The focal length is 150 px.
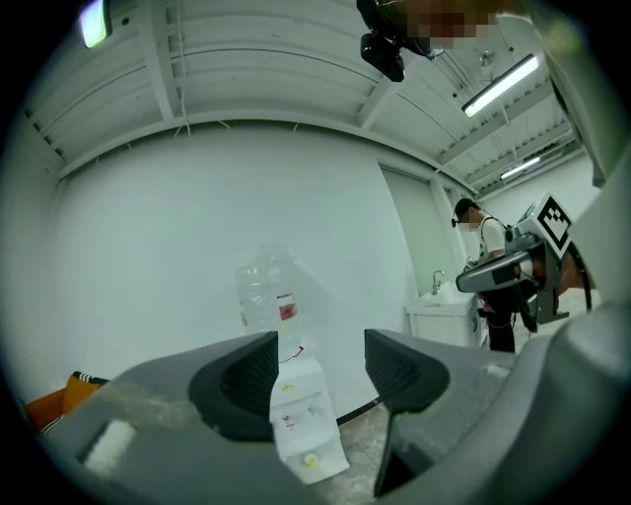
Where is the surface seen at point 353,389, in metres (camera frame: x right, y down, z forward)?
(0.261, 0.972, 0.840)

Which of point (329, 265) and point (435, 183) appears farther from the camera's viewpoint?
point (435, 183)

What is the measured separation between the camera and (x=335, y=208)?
115.3 centimetres

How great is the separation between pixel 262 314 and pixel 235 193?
85.3 cm

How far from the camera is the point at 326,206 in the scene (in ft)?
3.706

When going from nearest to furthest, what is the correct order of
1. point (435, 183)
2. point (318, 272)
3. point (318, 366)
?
point (318, 366)
point (318, 272)
point (435, 183)

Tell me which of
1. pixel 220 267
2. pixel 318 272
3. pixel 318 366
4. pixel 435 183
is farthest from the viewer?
pixel 435 183

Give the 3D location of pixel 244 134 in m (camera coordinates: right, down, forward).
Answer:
(-0.666, -1.093, 1.062)

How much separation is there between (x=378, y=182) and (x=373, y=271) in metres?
0.963

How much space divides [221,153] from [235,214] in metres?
0.615

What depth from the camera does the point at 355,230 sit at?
3.809 ft

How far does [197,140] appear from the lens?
0.909 m

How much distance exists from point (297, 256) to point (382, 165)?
1714mm

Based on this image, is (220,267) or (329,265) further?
(329,265)

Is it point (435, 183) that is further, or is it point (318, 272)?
point (435, 183)

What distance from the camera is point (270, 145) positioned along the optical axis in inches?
43.94

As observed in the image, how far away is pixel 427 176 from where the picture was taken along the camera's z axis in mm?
2012

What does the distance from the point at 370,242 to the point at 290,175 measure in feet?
2.773

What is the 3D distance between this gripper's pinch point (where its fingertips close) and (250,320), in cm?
52.3

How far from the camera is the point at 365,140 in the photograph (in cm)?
158.3

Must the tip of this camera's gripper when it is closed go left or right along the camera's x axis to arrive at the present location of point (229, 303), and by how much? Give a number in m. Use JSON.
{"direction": "left", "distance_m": 0.516}

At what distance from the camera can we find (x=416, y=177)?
1.986 m

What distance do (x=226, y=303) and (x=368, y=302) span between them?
94.9cm

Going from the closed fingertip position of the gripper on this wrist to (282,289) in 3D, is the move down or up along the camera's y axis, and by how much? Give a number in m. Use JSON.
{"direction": "down", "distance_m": 0.086}

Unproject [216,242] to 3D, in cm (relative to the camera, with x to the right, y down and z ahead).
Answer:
(-62.4, -7.6, 82.1)

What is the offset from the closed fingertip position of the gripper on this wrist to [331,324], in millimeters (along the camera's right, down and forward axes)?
(88, 405, 813)

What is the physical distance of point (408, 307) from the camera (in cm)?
112.8
